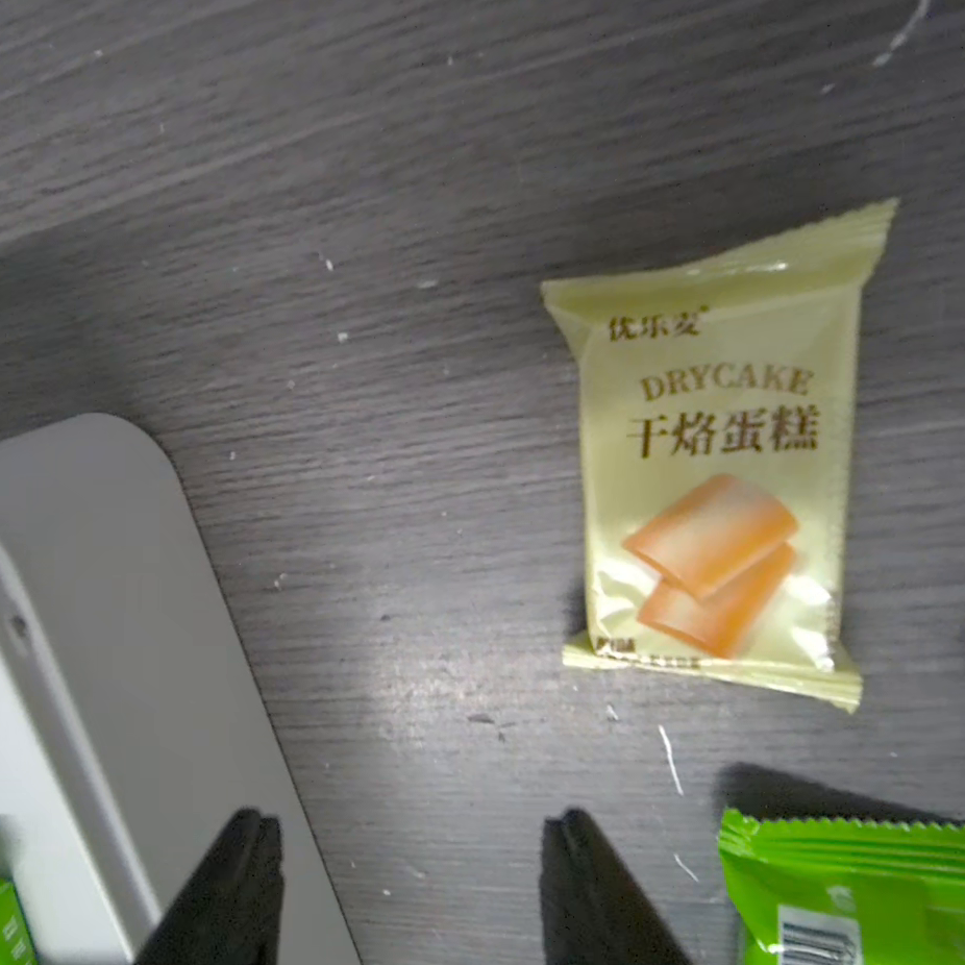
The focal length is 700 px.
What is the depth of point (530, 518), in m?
0.152
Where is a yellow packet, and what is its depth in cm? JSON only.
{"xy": [713, 348], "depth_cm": 12.0}
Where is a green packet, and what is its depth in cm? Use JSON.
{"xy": [880, 909], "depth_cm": 14.1}
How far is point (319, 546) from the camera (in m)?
0.168
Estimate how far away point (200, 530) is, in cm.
17.6
